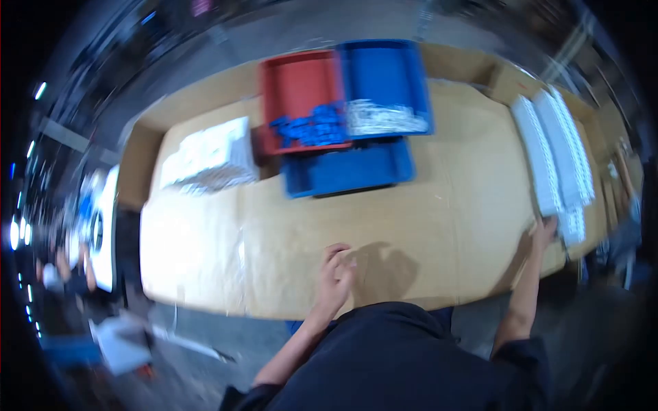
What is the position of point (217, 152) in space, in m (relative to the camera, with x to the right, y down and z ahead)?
(-0.299, -0.149, 0.463)

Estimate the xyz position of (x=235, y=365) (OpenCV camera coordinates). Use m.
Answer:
(-0.732, 1.138, 1.123)

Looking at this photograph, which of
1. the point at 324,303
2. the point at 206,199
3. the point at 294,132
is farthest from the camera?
the point at 206,199

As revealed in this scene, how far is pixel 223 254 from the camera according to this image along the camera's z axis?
1.914 feet

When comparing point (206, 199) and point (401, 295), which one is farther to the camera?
point (206, 199)

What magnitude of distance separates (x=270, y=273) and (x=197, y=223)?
1.083 feet

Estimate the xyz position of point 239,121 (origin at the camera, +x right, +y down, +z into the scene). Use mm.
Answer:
(-286, -269, 547)

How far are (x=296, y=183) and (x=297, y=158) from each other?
0.075 meters

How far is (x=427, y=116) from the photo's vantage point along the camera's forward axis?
509 millimetres

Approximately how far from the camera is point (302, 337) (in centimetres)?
38.9

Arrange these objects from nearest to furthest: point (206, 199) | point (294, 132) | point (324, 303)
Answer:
point (324, 303)
point (294, 132)
point (206, 199)

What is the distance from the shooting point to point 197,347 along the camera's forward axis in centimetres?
115.4

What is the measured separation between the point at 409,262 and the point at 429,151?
1.096 feet

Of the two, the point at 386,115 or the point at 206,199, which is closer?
the point at 386,115

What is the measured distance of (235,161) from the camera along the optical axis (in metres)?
0.495

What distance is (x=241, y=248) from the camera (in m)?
0.581

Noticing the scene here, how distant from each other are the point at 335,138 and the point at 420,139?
255 millimetres

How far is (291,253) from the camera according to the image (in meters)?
0.563

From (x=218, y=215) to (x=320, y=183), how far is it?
0.348 m

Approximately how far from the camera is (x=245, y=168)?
0.541 m

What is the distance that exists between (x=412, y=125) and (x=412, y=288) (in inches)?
17.05

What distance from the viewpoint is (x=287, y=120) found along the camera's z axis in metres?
0.548
